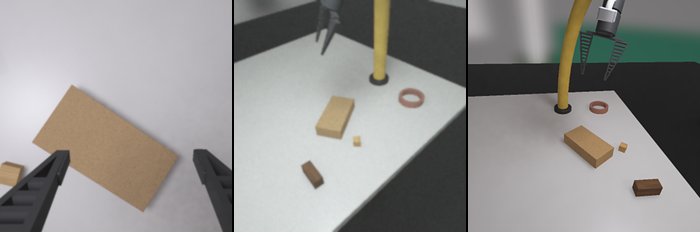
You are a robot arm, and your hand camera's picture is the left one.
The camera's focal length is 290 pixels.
**Question:** Let me know whether the cube at pixel x=9, y=174 is farther from the camera than 1m. Write 1 for yes and 0 for no.
**Answer:** 0

**Question:** The box at pixel x=106, y=148 is less than 0.9m from camera, true? Write 1 for yes and 0 for no.
**Answer:** 1

**Question:** What distance is the spot at pixel x=207, y=17 from the camera at? Report lengths in metres.
**Answer:** Around 0.450m.

**Question:** What's the as-the-crow-flies distance from the spot at pixel x=162, y=138 to the cube at pixel x=9, y=174? Report lengths in metres.
**Answer:** Around 0.221m.

**Question:** Distance from the box at pixel x=106, y=148 to the spot at pixel x=16, y=99? Report lengths in metres.
**Answer:** Around 0.148m.

